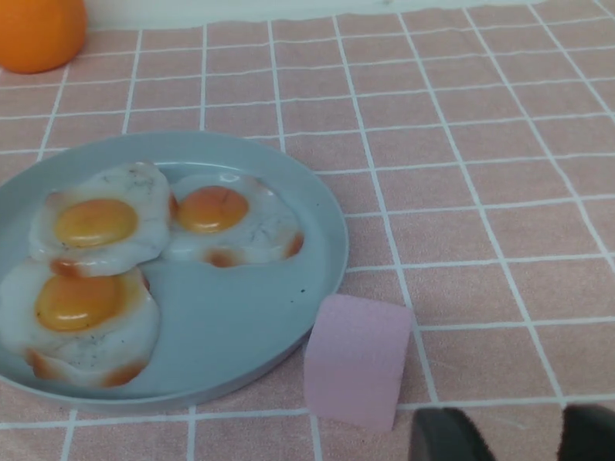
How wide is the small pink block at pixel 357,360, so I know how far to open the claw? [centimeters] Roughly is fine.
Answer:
About 4 centimeters, judging by the image.
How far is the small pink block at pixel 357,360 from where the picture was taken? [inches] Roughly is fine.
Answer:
10 inches or so.
